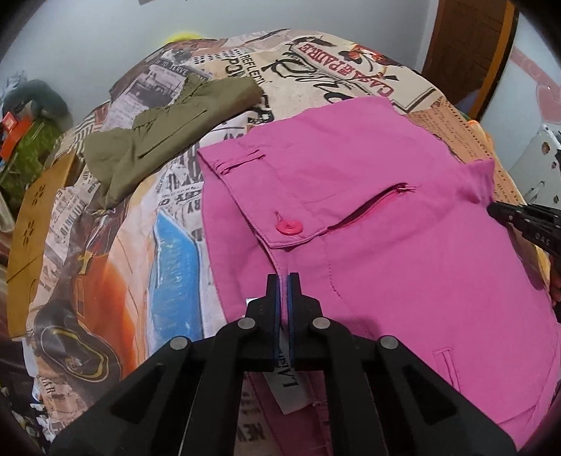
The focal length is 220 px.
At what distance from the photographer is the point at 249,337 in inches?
2.85

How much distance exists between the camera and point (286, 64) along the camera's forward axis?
0.386 metres

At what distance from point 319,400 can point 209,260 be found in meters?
0.109

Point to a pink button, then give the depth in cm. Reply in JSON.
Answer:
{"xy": [289, 228], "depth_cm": 14.4}

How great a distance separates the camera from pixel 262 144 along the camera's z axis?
0.221 meters

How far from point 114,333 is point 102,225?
0.163 meters

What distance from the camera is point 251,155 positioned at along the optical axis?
204 mm

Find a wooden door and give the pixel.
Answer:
(466, 43)

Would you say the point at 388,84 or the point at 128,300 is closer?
the point at 128,300

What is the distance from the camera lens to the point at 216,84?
28.8cm

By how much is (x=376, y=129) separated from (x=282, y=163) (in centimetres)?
15.4

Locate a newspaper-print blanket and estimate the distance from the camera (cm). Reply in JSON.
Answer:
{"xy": [317, 68], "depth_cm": 38.0}

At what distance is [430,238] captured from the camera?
14.2 centimetres

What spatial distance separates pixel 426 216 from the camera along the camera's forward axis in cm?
15.2

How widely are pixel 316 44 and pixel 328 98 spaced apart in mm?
266

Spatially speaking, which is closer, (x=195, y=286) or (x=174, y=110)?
(x=195, y=286)

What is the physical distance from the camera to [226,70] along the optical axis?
0.393m

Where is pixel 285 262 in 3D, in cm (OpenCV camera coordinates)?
(0.3, 2.1, 13.1)

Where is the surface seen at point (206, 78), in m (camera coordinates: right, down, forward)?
(-0.168, -0.336, 0.388)

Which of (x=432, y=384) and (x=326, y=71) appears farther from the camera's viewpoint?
(x=326, y=71)
